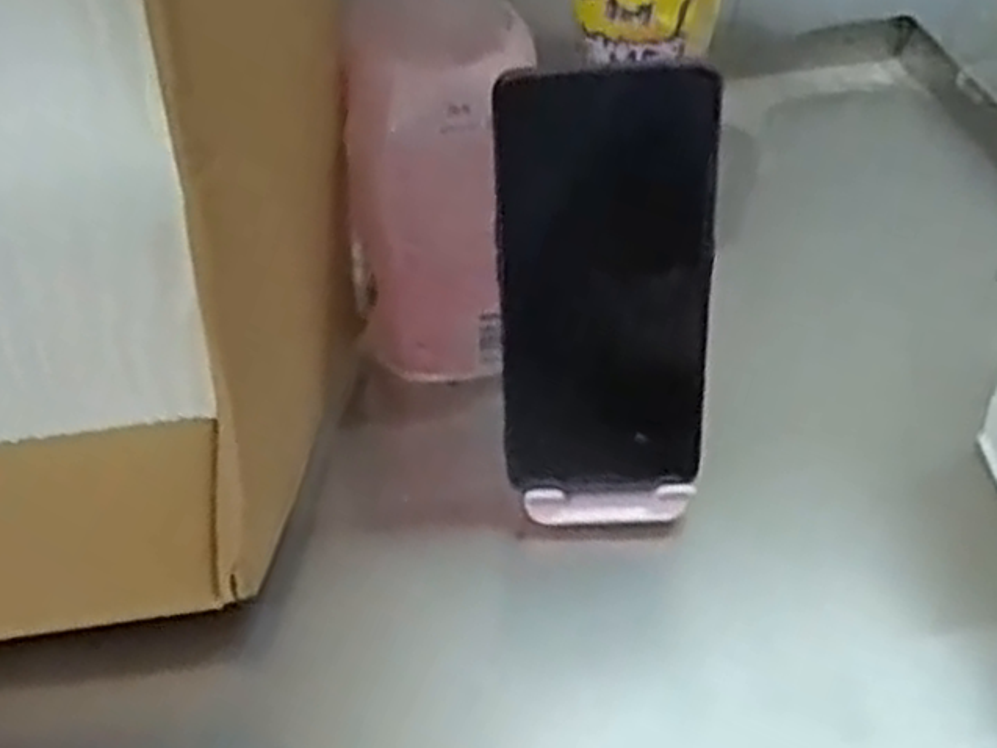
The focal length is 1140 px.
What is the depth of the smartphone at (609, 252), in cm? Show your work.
Edge pixels: (620, 66), (617, 491)
True size across the line of sight ≈ 15.7 cm
Size in pixels = √((620 - 617)² + (491 - 66)²) = 425 px
Distance from the camera = focal length · true size / size in pixels = 1140 · 15.7 / 425 = 42.1 cm
